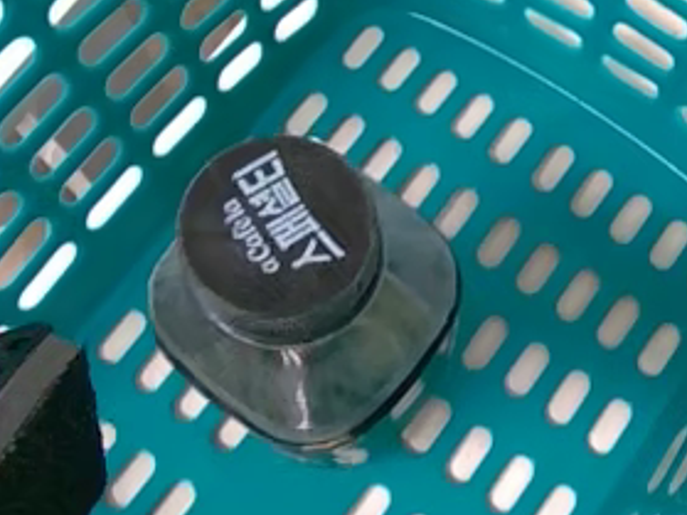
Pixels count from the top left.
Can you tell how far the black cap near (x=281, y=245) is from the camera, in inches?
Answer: I'd say 7.3 inches.
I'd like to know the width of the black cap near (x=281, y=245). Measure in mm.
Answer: Maybe 37 millimeters.
